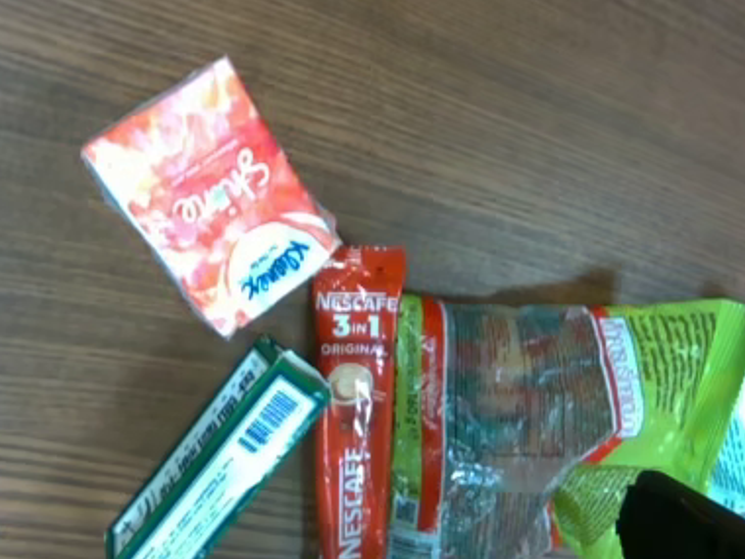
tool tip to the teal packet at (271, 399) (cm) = 11.5
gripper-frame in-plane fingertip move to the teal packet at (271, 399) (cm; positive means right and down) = [-1.2, 5.5]
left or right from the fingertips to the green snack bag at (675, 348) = right
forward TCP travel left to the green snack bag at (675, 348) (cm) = 15.0
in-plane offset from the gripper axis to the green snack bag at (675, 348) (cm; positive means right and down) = [15.0, 6.5]
